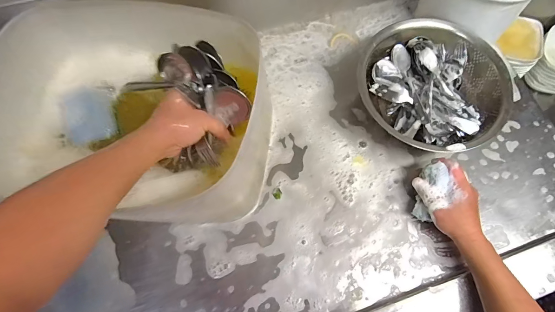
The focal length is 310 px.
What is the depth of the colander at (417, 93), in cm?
59.5
